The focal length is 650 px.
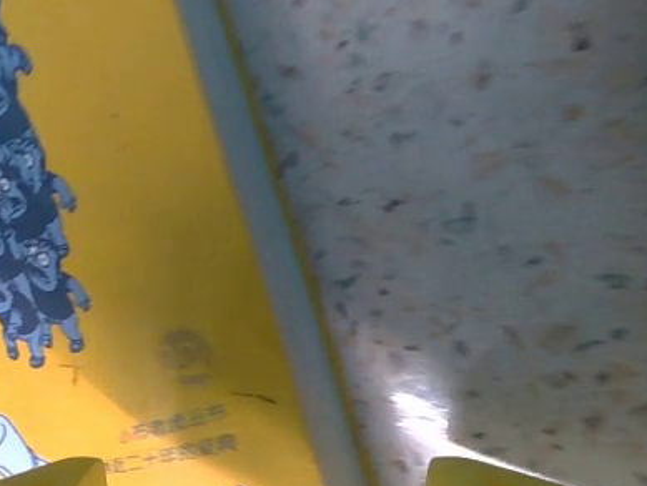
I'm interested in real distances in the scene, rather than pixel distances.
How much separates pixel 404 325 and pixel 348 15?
4.6cm

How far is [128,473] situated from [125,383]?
1.7 cm

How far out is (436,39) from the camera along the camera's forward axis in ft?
0.293

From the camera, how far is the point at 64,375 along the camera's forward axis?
10.8cm

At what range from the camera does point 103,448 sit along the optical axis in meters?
0.109

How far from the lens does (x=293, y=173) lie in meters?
0.101

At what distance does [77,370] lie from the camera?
0.107 metres

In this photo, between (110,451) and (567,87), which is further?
(110,451)

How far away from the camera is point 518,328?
0.316 feet

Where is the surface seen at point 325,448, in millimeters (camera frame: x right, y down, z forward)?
(0, 31, 99)

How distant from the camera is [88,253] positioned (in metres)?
0.100

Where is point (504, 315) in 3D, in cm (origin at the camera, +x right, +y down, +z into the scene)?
(2.6, 1.0, 9.6)

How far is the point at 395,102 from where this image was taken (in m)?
0.093

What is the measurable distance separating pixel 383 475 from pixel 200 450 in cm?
3.1

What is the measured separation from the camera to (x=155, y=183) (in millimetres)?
92

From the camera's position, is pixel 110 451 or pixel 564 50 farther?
pixel 110 451

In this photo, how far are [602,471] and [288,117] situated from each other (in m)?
0.069

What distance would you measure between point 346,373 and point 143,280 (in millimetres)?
36

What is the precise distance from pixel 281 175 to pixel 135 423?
48 millimetres

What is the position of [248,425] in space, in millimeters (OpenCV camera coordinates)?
(-11, 28, 98)
